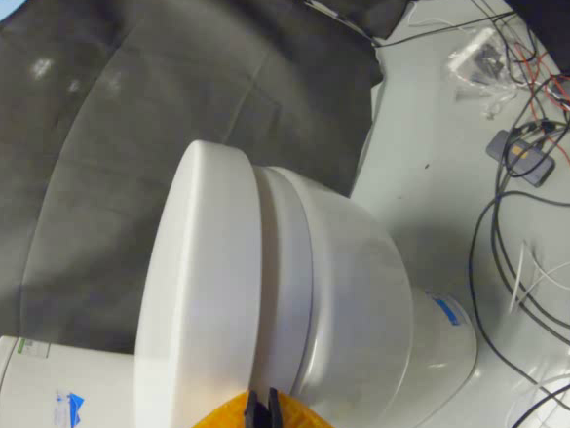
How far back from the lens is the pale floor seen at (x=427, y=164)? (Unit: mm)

629 millimeters.

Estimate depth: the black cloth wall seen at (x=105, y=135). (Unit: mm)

606 millimeters.

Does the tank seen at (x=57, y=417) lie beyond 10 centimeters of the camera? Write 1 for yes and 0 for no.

1

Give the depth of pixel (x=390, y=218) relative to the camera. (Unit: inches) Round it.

26 inches.

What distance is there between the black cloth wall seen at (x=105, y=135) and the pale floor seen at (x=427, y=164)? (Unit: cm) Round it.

69 centimeters.

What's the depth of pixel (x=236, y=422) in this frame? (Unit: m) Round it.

0.09 meters.

